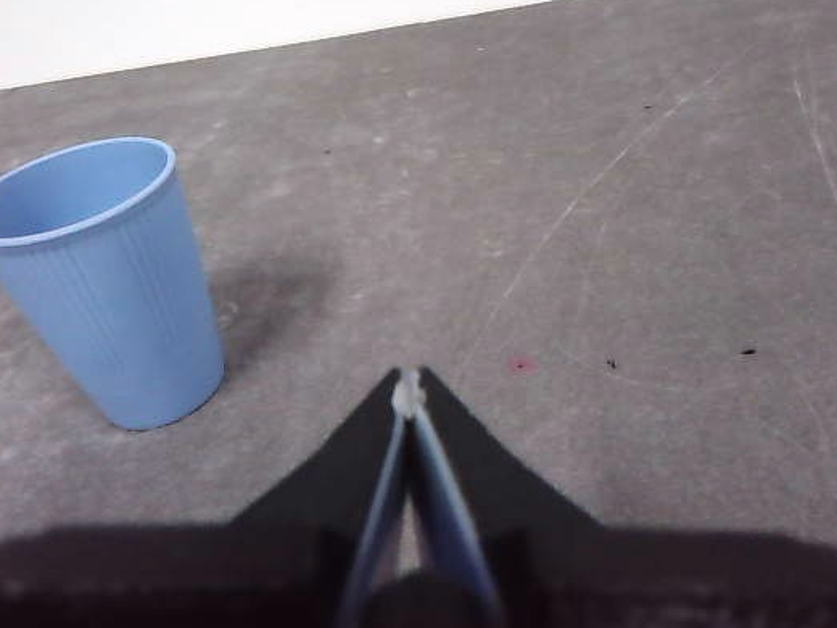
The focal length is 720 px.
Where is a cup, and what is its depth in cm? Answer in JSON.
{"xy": [100, 282], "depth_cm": 25.3}
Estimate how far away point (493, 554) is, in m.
0.070
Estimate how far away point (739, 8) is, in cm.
59.3
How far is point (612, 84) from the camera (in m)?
0.519
